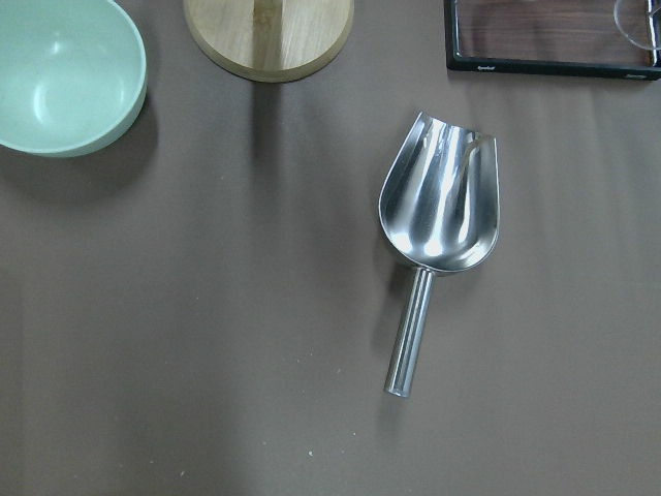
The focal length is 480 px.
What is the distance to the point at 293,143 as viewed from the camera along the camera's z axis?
16.13 inches

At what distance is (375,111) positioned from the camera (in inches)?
16.60

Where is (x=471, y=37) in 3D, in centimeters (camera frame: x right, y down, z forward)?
(12.8, -19.1, 43.7)

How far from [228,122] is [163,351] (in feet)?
0.642

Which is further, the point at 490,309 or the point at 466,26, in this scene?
the point at 466,26

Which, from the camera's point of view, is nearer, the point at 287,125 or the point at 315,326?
the point at 315,326

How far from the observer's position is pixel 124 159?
15.48 inches

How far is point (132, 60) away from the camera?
369 millimetres

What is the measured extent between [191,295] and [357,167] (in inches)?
6.85

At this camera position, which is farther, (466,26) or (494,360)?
(466,26)

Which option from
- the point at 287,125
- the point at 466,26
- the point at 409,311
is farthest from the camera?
the point at 466,26

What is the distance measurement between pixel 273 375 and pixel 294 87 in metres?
0.245

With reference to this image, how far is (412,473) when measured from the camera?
1.224 ft

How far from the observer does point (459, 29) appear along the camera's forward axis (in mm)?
437

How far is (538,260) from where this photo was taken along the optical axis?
0.412 metres

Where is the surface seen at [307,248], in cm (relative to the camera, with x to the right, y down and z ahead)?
(-2.0, 0.2, 39.5)

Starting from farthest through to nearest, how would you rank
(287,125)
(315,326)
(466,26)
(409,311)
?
1. (466,26)
2. (287,125)
3. (315,326)
4. (409,311)

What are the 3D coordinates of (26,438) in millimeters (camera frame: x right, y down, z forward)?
(-226, 142, 351)

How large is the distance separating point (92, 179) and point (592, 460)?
467 millimetres

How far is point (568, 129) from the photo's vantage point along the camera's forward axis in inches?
17.18

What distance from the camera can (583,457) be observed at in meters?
0.388

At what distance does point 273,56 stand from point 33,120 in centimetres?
20.0

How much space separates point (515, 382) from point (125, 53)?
410 millimetres
